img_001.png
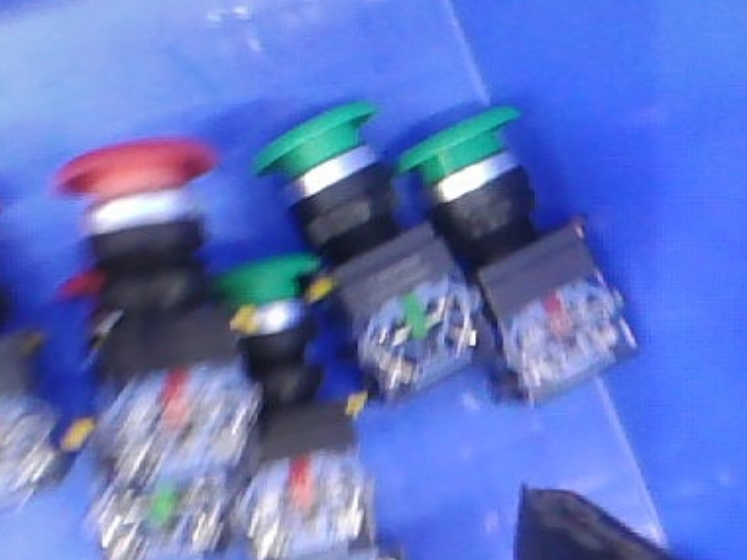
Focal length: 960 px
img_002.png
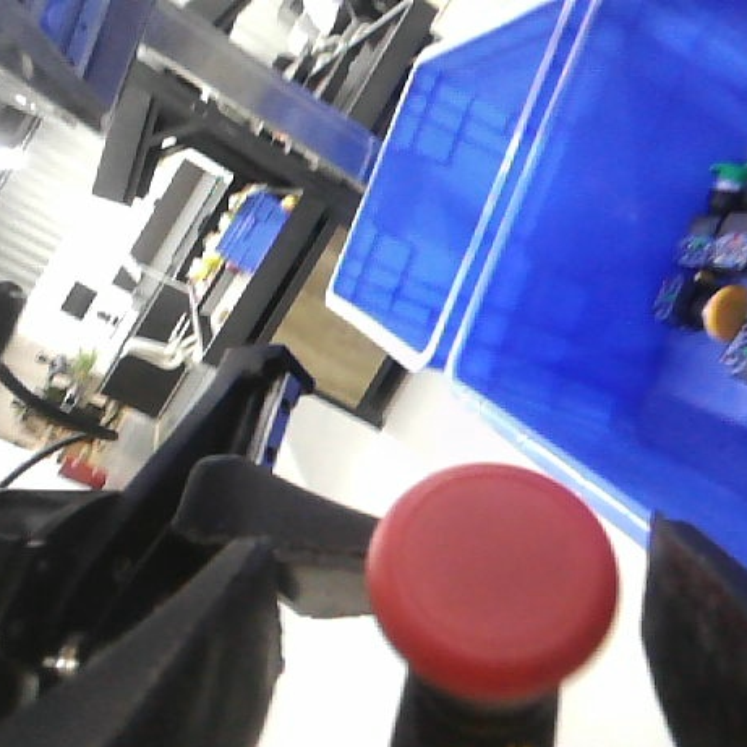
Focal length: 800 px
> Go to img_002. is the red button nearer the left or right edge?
right
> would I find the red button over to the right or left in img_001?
left
